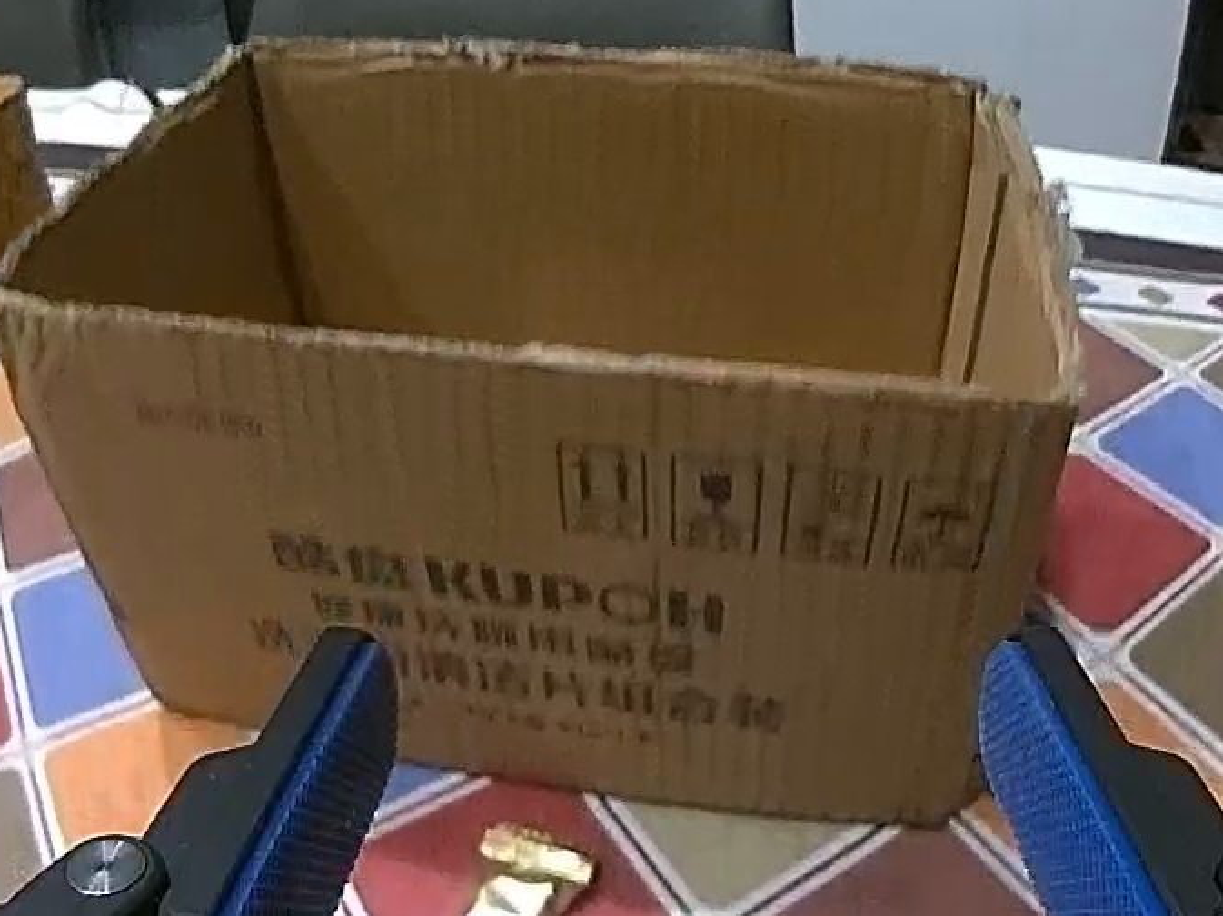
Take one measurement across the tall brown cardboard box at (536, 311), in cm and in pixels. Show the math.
True span: about 20.1 cm
Edge pixels: (487, 770), (564, 51)
Apparent span = sqrt((564 - 487)^2 + (770 - 51)^2) = 723 px
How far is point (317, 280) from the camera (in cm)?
37.1
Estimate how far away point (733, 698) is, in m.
0.245
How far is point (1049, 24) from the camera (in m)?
1.311
